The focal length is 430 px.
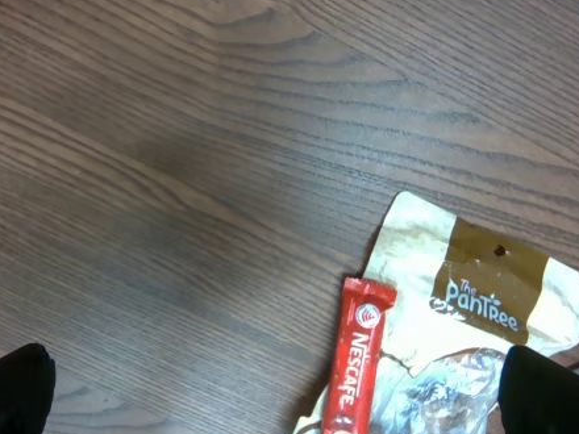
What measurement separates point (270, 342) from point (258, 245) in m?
0.070

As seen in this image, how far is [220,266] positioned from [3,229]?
5.67 inches

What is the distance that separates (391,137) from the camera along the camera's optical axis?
279mm

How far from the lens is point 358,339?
276mm

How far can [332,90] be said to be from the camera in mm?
272

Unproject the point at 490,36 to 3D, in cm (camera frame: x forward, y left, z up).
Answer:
(27.3, -12.6, 11.4)

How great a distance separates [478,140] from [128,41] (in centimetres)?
23.1

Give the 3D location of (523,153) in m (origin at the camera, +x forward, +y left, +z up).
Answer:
(0.287, -0.154, 0.042)

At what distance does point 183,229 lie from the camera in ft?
0.917

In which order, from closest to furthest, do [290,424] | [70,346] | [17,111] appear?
[17,111] < [70,346] < [290,424]

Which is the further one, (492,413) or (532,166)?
(492,413)

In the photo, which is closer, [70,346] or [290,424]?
[70,346]

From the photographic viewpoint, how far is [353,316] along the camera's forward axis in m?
0.277

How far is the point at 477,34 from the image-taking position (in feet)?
0.893

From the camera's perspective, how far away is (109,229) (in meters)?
0.276

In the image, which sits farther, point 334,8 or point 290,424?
point 290,424

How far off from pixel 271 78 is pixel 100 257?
0.161 metres

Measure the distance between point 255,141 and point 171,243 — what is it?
87mm

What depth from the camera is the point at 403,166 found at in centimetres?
28.3

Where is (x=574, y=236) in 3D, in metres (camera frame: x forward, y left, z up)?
(0.299, -0.196, -0.013)

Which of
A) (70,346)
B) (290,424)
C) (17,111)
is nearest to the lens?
(17,111)

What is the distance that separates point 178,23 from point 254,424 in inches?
10.87

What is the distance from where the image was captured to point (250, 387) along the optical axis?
301 mm
